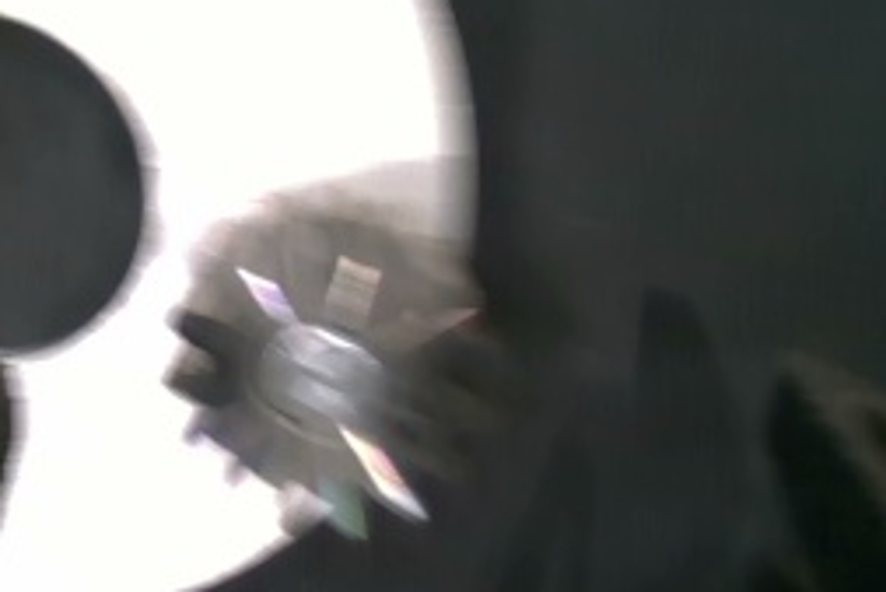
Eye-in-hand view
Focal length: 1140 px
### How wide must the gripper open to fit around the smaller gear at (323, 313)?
about 41 millimeters

